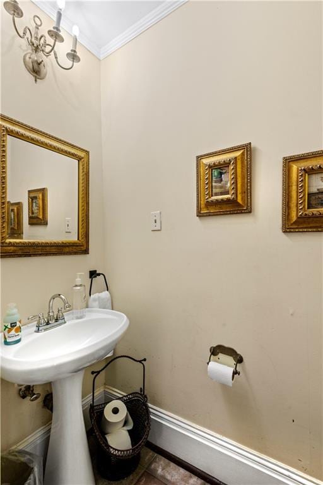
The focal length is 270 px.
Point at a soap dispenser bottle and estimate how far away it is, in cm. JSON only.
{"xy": [79, 297], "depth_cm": 119.5}
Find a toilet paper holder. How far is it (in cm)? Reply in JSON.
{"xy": [226, 352], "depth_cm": 103.5}
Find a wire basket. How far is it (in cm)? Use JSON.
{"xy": [137, 435], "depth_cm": 113.9}
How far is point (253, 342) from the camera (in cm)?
98.7
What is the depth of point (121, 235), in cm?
132.7
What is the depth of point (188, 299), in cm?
112.4
